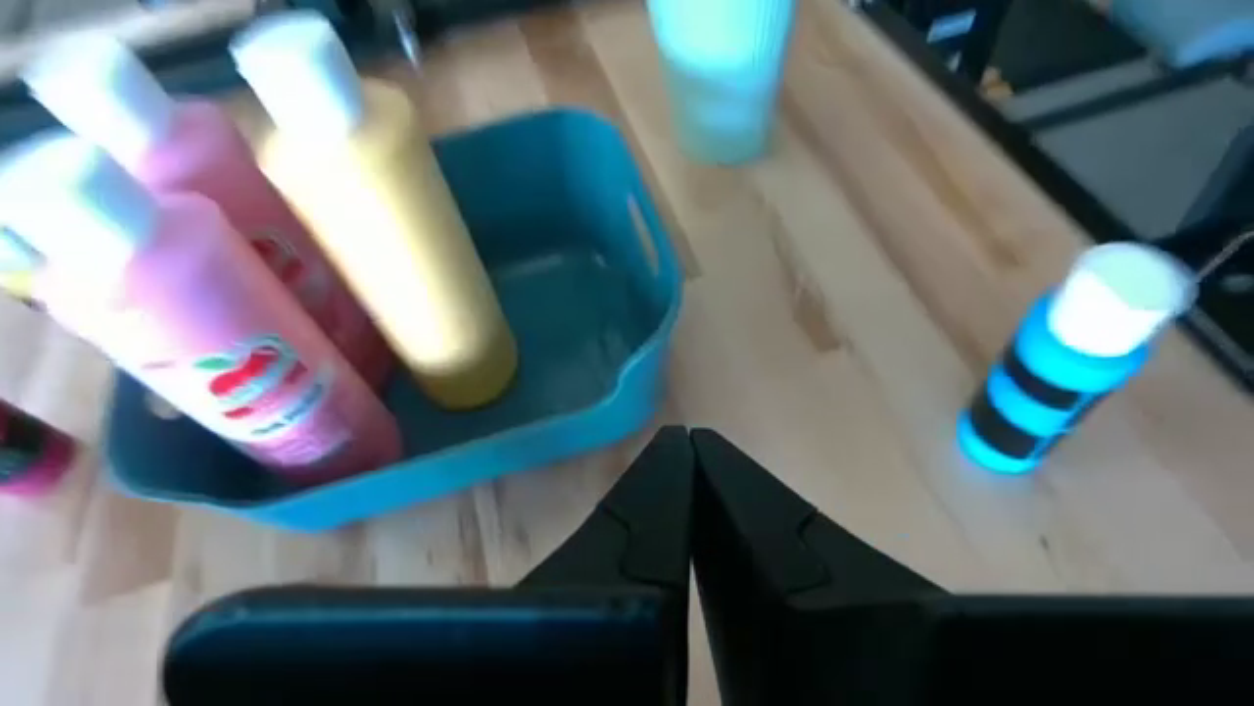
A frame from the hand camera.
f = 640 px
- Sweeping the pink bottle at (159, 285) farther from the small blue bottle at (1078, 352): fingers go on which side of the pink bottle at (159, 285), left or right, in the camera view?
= right
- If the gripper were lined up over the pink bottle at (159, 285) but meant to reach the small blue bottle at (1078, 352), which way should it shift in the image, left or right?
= right
